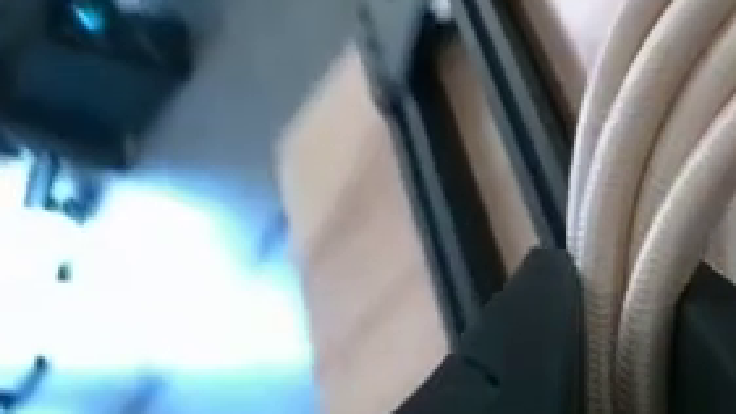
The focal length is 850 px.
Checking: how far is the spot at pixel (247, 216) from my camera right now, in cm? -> about 265 cm
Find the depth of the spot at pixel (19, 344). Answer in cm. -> about 407 cm
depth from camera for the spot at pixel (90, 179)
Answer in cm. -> about 392 cm
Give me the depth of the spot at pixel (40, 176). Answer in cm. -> about 394 cm
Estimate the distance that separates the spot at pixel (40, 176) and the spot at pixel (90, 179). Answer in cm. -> about 20 cm
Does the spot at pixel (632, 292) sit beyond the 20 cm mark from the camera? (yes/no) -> no
